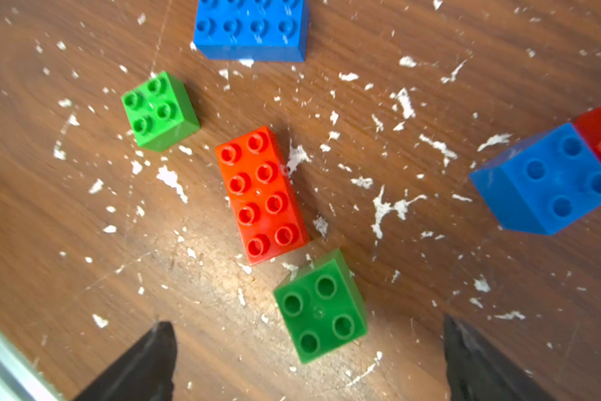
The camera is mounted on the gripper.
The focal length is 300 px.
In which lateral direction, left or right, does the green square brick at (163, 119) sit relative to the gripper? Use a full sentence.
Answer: In this image, the green square brick at (163, 119) sits on the gripper's left.
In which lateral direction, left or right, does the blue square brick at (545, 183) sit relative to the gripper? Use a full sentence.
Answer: In this image, the blue square brick at (545, 183) sits on the gripper's right.
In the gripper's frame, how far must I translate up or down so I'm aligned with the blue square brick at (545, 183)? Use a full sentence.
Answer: The gripper's vertical error to the blue square brick at (545, 183), expressed in its own frame, is 29 mm up.
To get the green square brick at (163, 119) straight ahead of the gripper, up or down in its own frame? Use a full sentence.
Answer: To aim directly at the green square brick at (163, 119), the end effector must shift, in its own frame, up.
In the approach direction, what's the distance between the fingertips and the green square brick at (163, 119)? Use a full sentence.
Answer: Depth-wise, along the approach, the green square brick at (163, 119) lies in front of the fingers by 100 mm.
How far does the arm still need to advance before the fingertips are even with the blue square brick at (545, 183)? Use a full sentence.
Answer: Along the tool axis, the blue square brick at (545, 183) sits beyond the tool tip by 44 mm.
